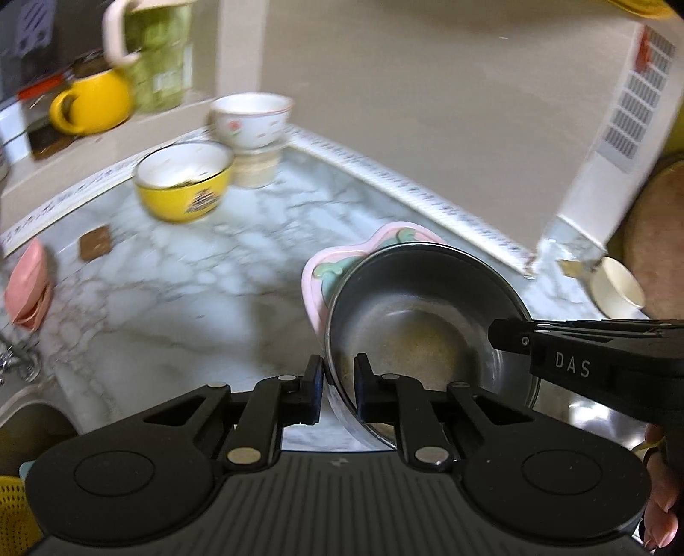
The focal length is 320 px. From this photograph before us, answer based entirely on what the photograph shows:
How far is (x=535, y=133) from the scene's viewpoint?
250mm

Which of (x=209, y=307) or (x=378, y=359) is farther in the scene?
(x=209, y=307)

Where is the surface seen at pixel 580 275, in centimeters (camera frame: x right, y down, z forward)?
(42.3, -1.7, 44.2)

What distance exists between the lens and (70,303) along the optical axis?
0.866 ft

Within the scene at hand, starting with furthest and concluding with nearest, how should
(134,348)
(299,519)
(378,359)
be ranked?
(134,348) → (378,359) → (299,519)

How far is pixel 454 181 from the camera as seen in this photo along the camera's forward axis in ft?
1.128

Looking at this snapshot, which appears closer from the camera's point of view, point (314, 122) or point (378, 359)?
point (378, 359)

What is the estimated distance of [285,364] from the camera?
0.273 m

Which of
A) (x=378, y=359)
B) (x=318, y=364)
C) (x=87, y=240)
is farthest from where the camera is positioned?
(x=87, y=240)

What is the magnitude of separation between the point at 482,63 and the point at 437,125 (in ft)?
0.306

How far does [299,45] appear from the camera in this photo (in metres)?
0.350

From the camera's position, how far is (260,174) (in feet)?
1.405

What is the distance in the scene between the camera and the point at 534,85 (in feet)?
0.727

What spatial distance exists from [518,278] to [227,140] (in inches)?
15.99

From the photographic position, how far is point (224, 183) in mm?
351

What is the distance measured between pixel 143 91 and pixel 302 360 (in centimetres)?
39.8

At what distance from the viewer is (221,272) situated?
329 millimetres

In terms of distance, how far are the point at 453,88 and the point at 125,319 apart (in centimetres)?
41.4

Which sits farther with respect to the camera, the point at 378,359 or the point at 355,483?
the point at 378,359

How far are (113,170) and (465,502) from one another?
463mm

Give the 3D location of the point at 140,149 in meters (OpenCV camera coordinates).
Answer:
(-0.267, -0.183, 0.343)

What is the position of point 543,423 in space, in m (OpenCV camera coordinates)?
(0.051, 0.035, 0.063)

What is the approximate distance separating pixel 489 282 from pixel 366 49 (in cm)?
31.0
